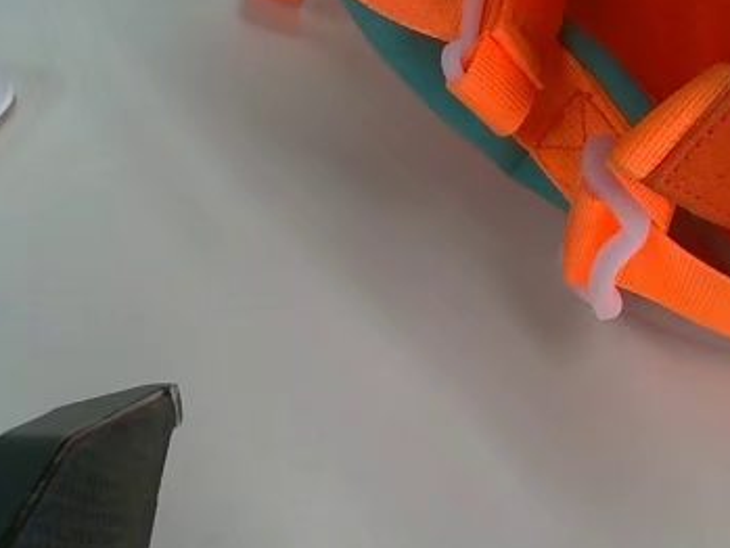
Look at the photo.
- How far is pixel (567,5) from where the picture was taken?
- Approximately 0.194 m.
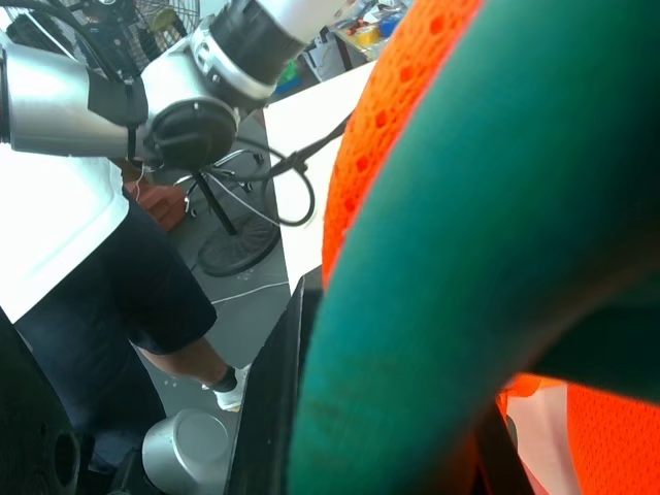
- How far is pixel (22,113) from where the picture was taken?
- Approximately 0.247 m.
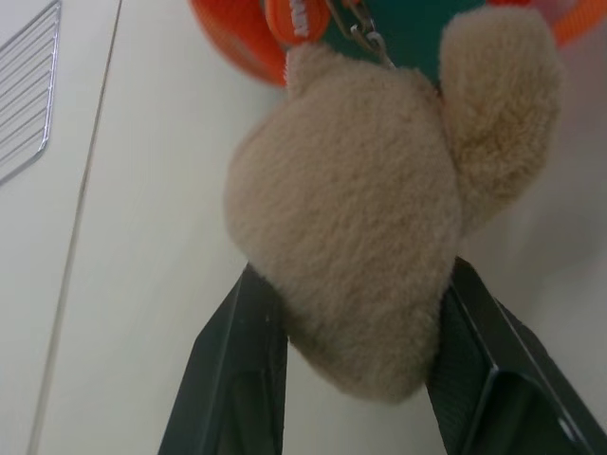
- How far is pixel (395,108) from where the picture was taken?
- Approximately 0.073 m.
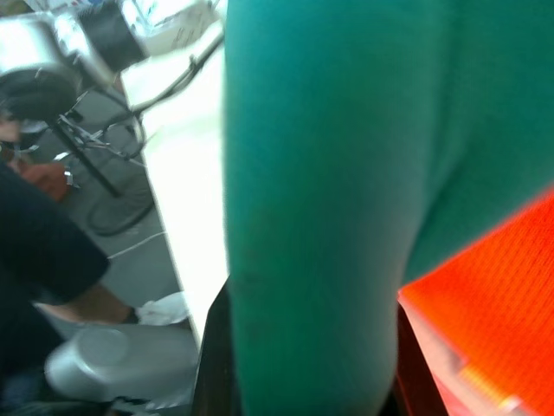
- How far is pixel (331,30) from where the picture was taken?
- Approximately 0.071 m.
